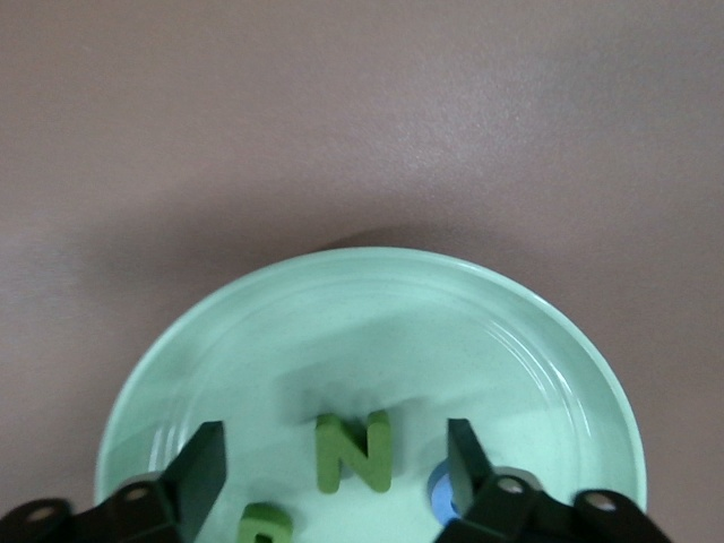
Quick one: depth of the plate at column 373, row 317?
A. 0.035 m
B. 0.016 m
C. 0.168 m
D. 0.076 m
C. 0.168 m
please estimate depth for the blue letter at column 441, row 492
A. 0.017 m
B. 0.177 m
C. 0.081 m
D. 0.037 m
B. 0.177 m
Is point column 623, row 57 less than 0.2 m from the camera?
A. Yes
B. No
A. Yes
i need the depth for point column 258, row 290
A. 0.152 m
B. 0.285 m
A. 0.152 m
